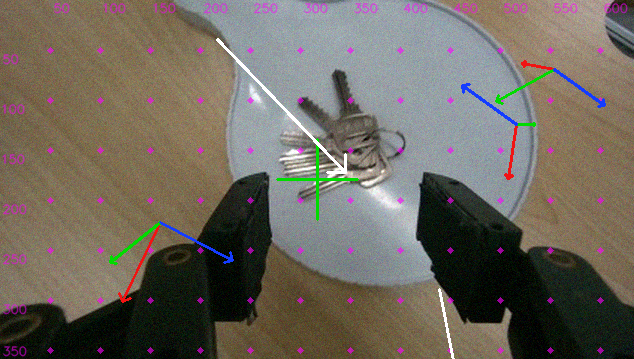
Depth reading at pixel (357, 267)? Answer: ~167 mm
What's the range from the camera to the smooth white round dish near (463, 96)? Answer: ~184 mm
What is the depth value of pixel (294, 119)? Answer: ~187 mm
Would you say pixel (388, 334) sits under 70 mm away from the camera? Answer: no
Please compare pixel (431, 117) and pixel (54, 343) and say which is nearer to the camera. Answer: pixel (54, 343)
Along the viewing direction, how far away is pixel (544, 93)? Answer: ~192 mm
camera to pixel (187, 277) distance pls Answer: ~62 mm
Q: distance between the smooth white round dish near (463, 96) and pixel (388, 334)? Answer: ~138 mm
